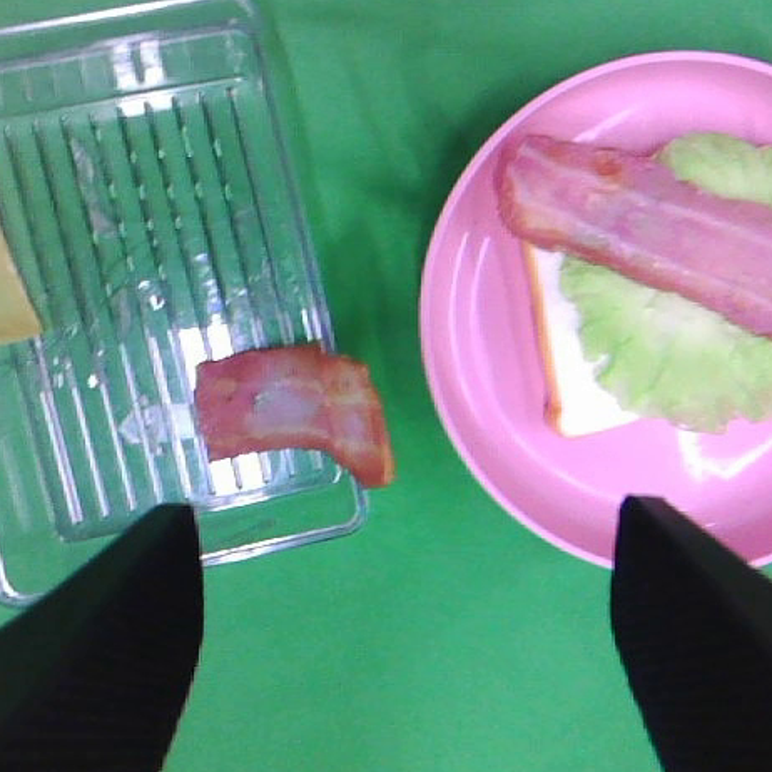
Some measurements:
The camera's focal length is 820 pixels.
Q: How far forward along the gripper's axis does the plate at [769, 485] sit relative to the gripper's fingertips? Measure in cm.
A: 20.4 centimeters
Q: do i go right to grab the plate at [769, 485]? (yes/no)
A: yes
